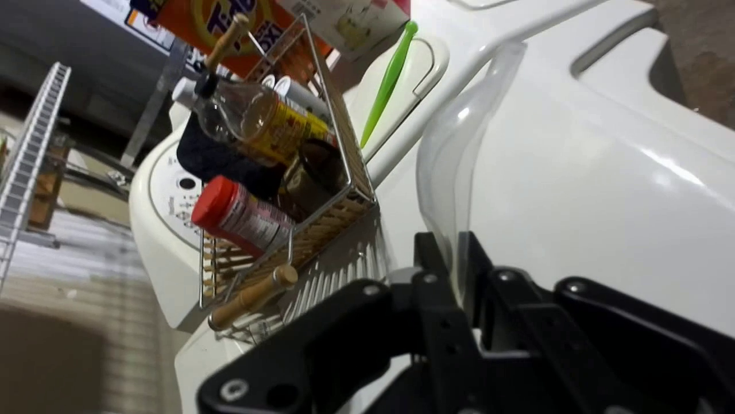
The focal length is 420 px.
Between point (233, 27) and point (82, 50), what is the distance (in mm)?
727

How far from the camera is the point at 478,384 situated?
0.08m

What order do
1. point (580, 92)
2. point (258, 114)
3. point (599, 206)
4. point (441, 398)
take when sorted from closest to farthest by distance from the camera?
point (441, 398), point (599, 206), point (580, 92), point (258, 114)

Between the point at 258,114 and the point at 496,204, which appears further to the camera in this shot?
the point at 258,114

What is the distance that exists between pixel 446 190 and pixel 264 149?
1.247 feet

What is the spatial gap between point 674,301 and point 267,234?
0.40 meters

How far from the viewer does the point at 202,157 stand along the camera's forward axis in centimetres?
61.1

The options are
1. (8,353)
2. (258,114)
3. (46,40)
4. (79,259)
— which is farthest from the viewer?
(46,40)

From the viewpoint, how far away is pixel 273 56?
61.0cm

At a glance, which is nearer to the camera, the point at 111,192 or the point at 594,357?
the point at 594,357

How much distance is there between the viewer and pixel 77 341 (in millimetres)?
728

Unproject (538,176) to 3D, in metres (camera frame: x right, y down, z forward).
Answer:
(0.152, -0.031, 0.380)

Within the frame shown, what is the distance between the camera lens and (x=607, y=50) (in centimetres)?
43.9

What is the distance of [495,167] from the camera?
16.32 inches

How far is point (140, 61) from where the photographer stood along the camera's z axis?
114.1 cm

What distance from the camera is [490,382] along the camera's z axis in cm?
7.8

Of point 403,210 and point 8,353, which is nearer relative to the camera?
point 403,210

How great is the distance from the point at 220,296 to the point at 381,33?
1.405ft

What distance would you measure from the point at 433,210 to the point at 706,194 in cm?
24.8

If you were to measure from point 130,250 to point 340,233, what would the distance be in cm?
68.3

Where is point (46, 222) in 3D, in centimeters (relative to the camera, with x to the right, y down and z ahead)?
(-67.6, 2.6, 87.8)

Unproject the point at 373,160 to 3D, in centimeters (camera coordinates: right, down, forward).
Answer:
(0.4, -6.4, 54.1)

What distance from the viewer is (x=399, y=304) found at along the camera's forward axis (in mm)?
123
